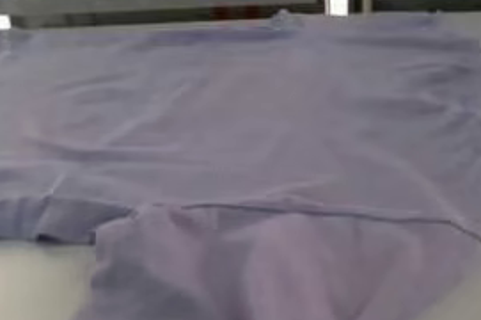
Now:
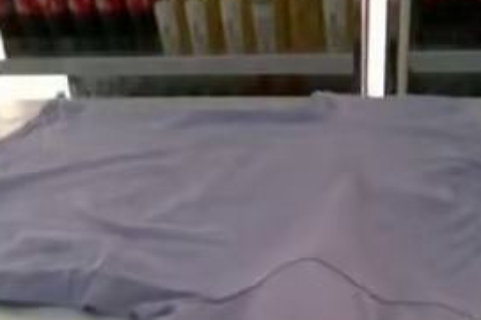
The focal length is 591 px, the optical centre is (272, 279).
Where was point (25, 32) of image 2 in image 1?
out of view
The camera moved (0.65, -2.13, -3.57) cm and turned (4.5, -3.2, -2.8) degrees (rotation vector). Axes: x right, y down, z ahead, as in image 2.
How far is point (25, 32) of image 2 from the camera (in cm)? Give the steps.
Match in image 1: out of view, so can't triangulate
Depth: about 136.6 cm
